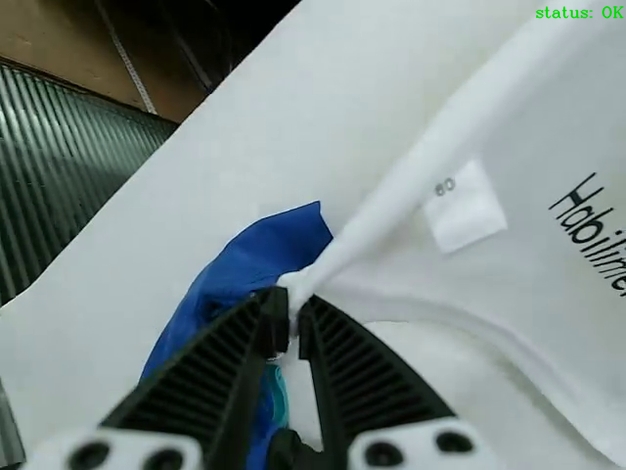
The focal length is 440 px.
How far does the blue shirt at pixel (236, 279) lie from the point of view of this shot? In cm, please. Approximately 28.8 cm.
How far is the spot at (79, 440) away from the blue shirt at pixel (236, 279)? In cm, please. Roughly 21.6 cm.
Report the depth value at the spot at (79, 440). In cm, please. I'd estimate 7.2 cm.
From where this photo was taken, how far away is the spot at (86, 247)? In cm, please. 48.1 cm from the camera.
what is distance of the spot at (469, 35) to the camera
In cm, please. Roughly 31.7 cm from the viewpoint.
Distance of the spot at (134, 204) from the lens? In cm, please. Close to 45.4 cm.
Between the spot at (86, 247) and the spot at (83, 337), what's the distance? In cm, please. I get 9.5 cm.
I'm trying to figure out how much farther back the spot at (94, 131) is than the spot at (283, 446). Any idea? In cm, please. Something like 64.9 cm.
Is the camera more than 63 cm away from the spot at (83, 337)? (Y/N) N.
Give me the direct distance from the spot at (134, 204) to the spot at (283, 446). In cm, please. Looks like 28.3 cm.
